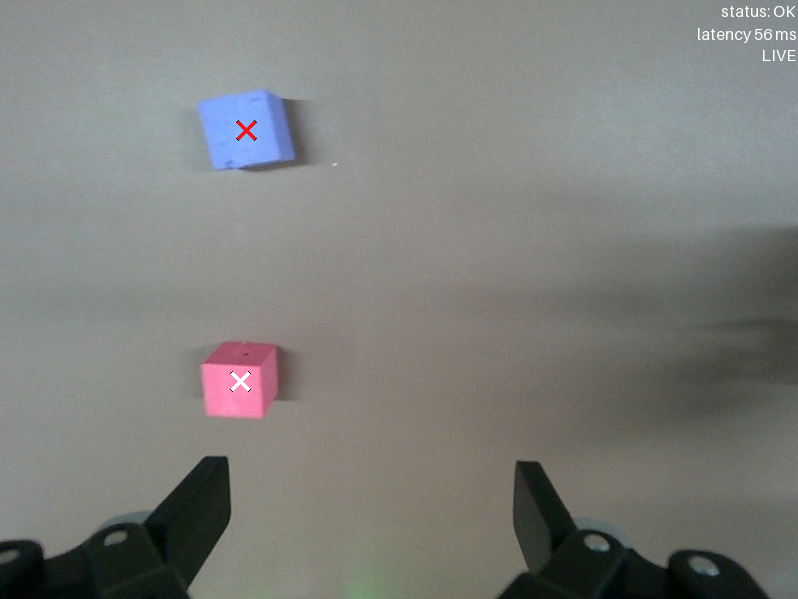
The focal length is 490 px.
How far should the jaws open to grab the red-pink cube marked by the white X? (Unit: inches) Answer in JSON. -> {"result_in": 3.1}
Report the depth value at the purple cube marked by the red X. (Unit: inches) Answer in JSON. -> {"result_in": 16.5}
